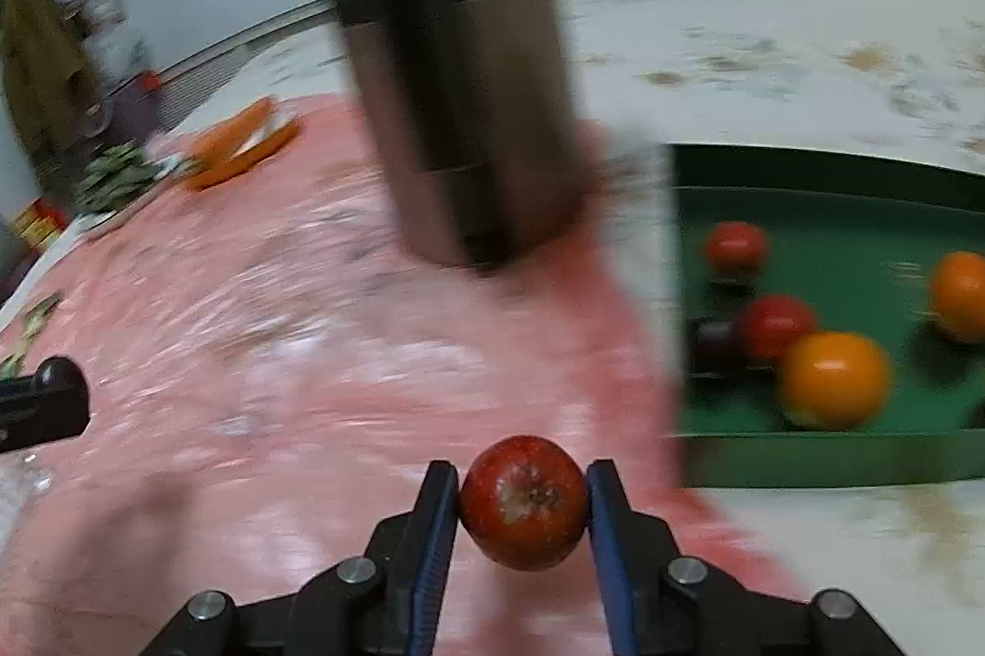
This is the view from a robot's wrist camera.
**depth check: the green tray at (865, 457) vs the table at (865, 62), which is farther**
table

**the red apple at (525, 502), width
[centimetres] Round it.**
3

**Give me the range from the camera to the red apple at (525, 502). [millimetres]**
100

